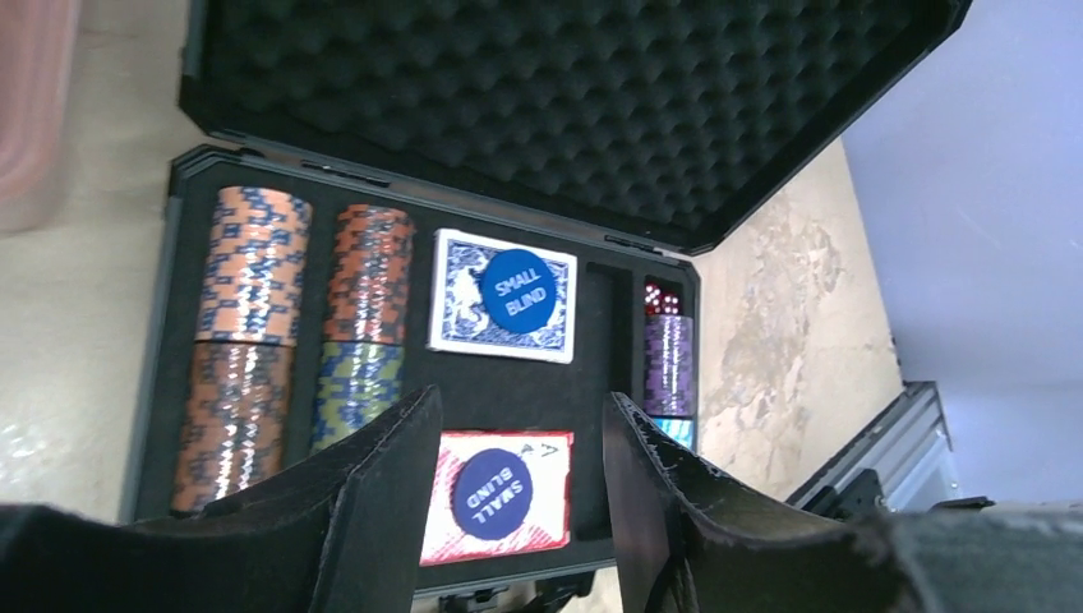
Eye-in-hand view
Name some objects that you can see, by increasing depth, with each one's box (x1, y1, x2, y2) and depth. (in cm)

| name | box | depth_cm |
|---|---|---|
| purple poker chip | [452, 448, 533, 540] | 28.9 |
| blue playing card deck | [428, 229, 577, 364] | 29.4 |
| black poker chip case | [124, 0, 969, 596] | 30.3 |
| blue small blind button | [481, 249, 557, 333] | 31.2 |

